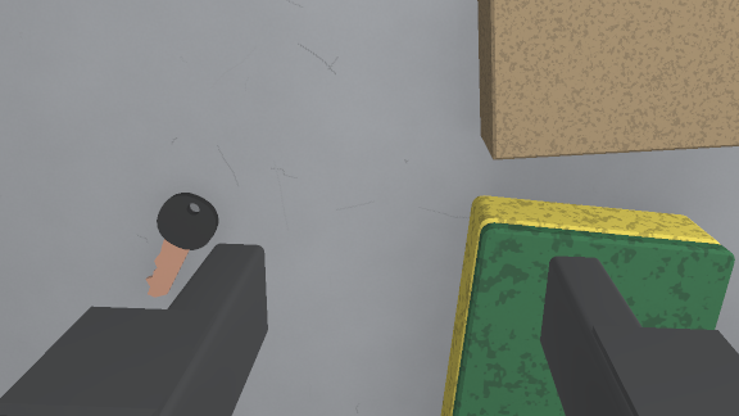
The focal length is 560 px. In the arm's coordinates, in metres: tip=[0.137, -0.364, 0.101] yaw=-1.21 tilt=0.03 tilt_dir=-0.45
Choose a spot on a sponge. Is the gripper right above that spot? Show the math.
Sponge: at (508, 308)
Spot straight below the gripper: (405, 196)
Gap right in the image ~ 0.030 m
Gap up in the image ~ -0.023 m
Image right, in the arm's axes = (cos(yaw), sin(yaw)) = (cos(-1.21), sin(-1.21)) = (0.353, -0.936)
Image up, in the arm's axes = (-sin(yaw), cos(yaw)) = (0.936, 0.353)
Move = gap right * image right + gap up * image up = 0.030 * (0.353, -0.936) + (-0.023) * (0.936, 0.353) = (-0.011, -0.036) m
New position = tip + move = (0.137, -0.364) + (-0.011, -0.036) = (0.126, -0.400) m
Length of the move = sqrt((-0.011)**2 + (-0.036)**2) = 0.038 m
Lined up (within 0.02 m)? 0.038 >= 0.02, so no
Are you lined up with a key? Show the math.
Key: at (180, 236)
Spot straight below the gripper: (405, 196)
Gap right in the image ~ -0.073 m
Gap up in the image ~ -0.015 m
Image right, in the arm's axes = (cos(yaw), sin(yaw)) = (cos(-1.21), sin(-1.21)) = (0.353, -0.936)
Image up, in the arm's axes = (-sin(yaw), cos(yaw)) = (0.936, 0.353)
Move = gap right * image right + gap up * image up = -0.073 * (0.353, -0.936) + (-0.015) * (0.936, 0.353) = (-0.040, 0.063) m
New position = tip + move = (0.137, -0.364) + (-0.040, 0.063) = (0.097, -0.301) m
Length of the move = sqrt((-0.040)**2 + 0.063**2) = 0.075 m
Lined up (within 0.02 m)? 0.075 >= 0.02, so no
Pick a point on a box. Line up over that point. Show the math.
Box: at (651, 60)
Spot straight below the gripper: (405, 196)
Gap right in the image ~ 0.061 m
Gap up in the image ~ 0.049 m
Image right, in the arm's axes = (cos(yaw), sin(yaw)) = (cos(-1.21), sin(-1.21)) = (0.353, -0.936)
Image up, in the arm's axes = (-sin(yaw), cos(yaw)) = (0.936, 0.353)
Move = gap right * image right + gap up * image up = 0.061 * (0.353, -0.936) + 0.049 * (0.936, 0.353) = (0.067, -0.040) m
New position = tip + move = (0.137, -0.364) + (0.067, -0.040) = (0.204, -0.404) m
Length of the move = sqrt(0.067**2 + (-0.040)**2) = 0.078 m
Lined up before the move (within 0.02 m)? 0.078 >= 0.02, so no
